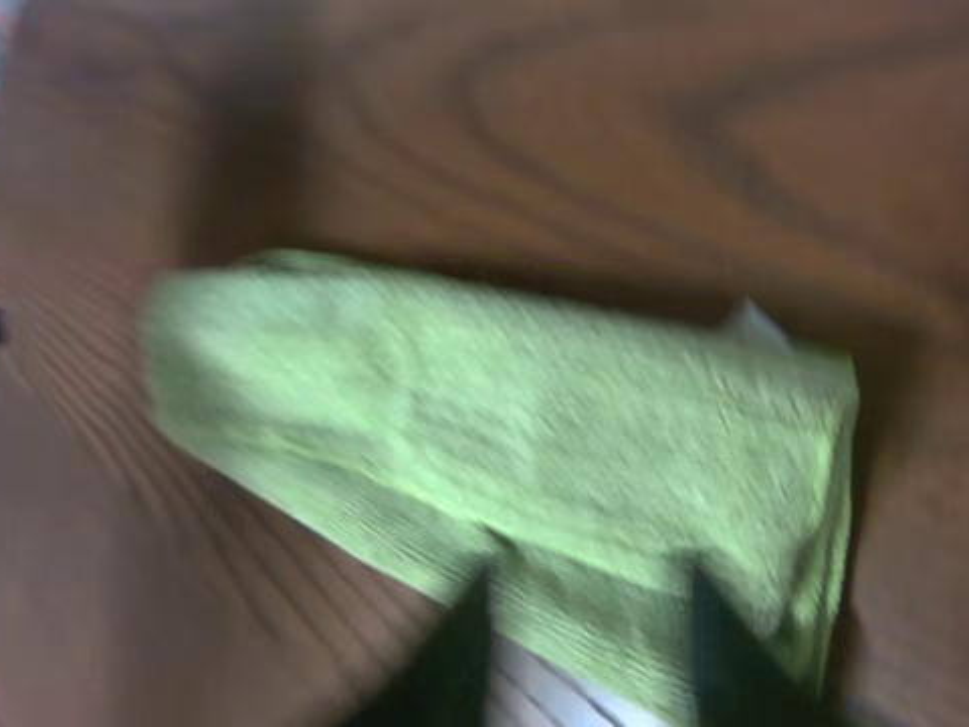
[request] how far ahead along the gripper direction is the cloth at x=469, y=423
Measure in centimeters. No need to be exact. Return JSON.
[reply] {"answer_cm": 10}
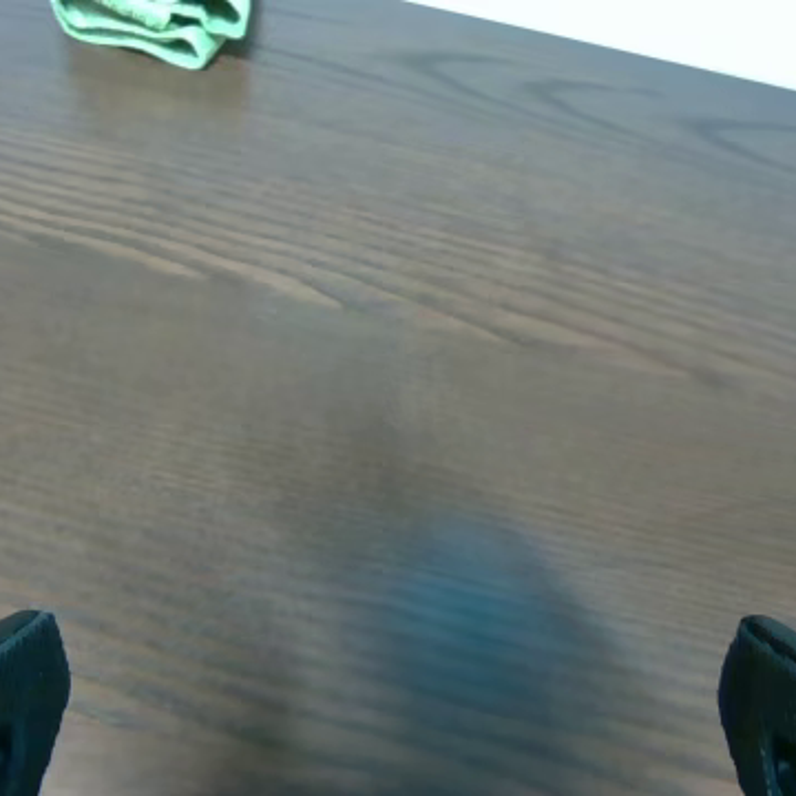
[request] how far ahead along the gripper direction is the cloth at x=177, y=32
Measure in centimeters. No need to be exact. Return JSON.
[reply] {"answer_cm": 40}
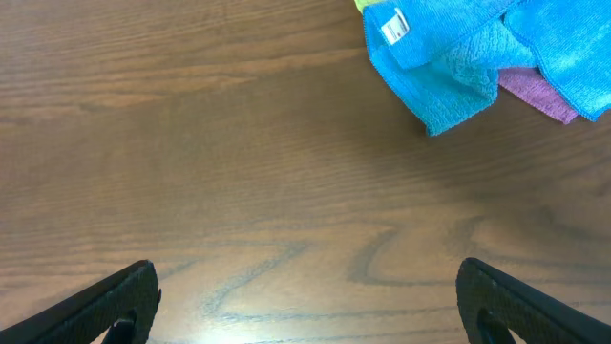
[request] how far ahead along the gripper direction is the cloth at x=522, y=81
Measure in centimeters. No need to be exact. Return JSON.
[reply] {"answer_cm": 23}
